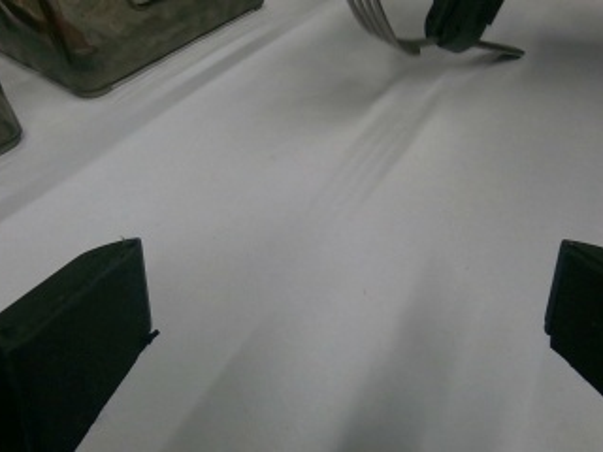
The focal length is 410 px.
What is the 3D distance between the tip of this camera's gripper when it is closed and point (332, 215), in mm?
59

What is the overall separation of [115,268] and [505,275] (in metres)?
0.145

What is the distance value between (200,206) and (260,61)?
0.114 meters

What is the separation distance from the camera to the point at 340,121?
21.1 cm

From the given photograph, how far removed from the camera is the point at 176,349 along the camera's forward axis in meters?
0.129

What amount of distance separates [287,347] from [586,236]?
0.145 meters

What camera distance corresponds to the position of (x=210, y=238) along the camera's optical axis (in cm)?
15.7

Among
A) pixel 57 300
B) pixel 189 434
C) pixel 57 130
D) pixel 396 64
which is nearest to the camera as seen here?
pixel 57 300

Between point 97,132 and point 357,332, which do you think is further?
point 97,132

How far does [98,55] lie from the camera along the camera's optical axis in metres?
0.188

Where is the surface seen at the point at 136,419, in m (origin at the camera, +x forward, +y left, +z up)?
(0.116, 0.046, -0.055)

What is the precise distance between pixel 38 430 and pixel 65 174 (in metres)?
0.135

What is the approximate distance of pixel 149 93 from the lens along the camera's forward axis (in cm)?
20.8

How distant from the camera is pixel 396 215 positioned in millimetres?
175

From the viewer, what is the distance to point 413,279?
15.5 cm

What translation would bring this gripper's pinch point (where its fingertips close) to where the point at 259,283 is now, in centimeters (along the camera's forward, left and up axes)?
(3.4, 2.7, -1.3)

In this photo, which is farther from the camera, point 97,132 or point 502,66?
point 502,66

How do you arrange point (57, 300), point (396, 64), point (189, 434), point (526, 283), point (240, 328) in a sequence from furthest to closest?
point (396, 64), point (526, 283), point (240, 328), point (189, 434), point (57, 300)

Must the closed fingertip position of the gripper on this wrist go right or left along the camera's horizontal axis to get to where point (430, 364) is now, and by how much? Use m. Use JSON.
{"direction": "right", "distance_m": 0.031}

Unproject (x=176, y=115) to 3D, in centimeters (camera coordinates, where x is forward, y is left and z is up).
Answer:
(19.9, 6.1, 5.3)

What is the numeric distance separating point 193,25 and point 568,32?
286mm

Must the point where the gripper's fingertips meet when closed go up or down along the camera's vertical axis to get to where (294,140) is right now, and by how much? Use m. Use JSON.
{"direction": "up", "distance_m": 0.049}

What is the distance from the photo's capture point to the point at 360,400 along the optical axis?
12.6cm

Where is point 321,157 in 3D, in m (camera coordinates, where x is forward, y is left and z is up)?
(0.193, -0.009, 0.032)

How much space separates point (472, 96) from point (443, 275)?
135 millimetres

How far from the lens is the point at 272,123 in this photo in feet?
0.668

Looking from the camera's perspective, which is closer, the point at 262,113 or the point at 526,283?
the point at 526,283
